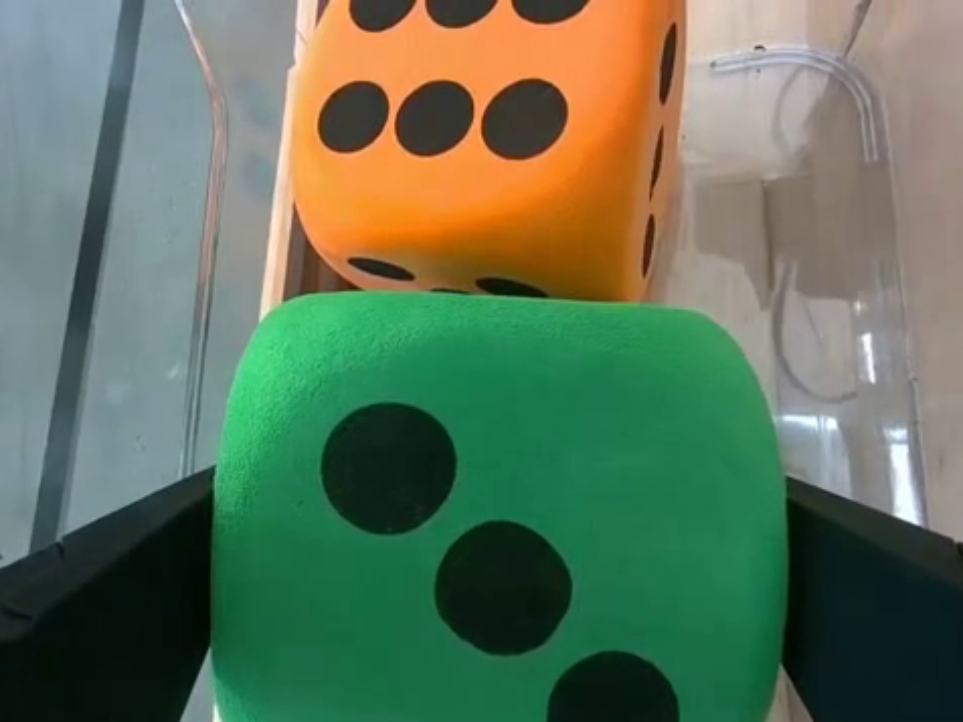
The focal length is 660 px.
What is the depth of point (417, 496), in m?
0.085
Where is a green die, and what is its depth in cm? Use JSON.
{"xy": [494, 547], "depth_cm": 8.4}
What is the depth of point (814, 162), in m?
0.185
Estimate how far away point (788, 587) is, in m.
0.087
